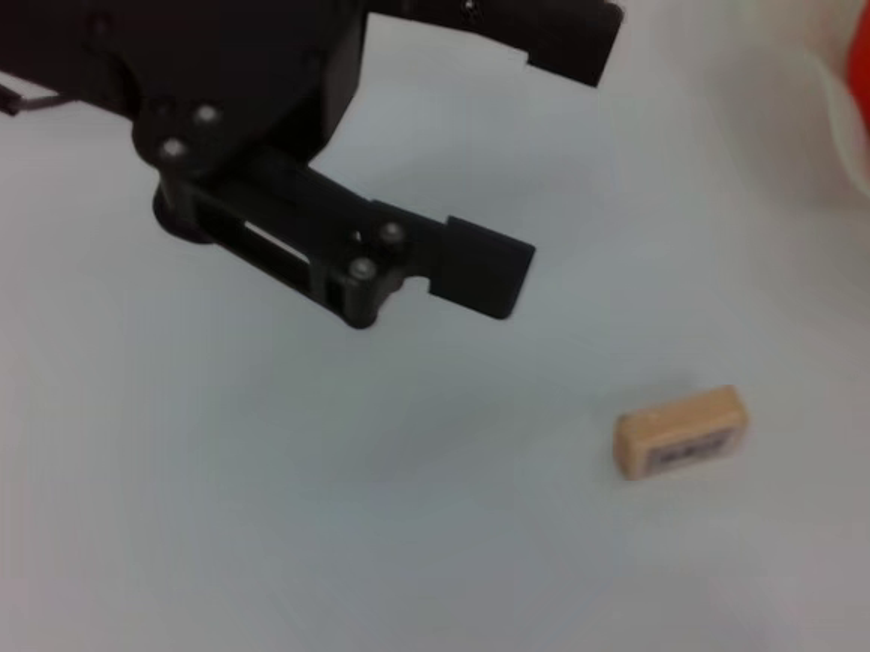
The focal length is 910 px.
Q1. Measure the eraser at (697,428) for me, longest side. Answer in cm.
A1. 3.5 centimetres

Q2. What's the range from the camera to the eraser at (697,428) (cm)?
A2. 23.2 centimetres

